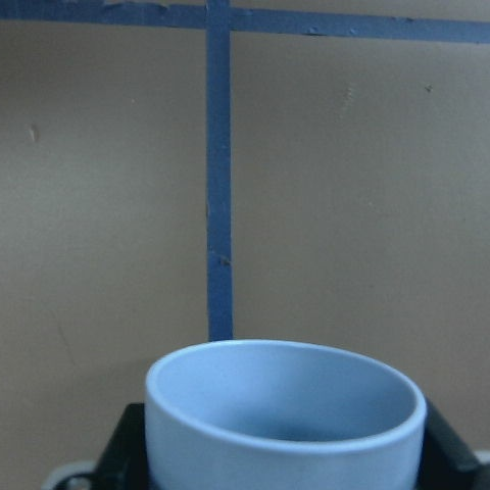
Tell me the horizontal and vertical moves to align the end effector with the cup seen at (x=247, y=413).
left: 9 millimetres and up: 1 millimetre

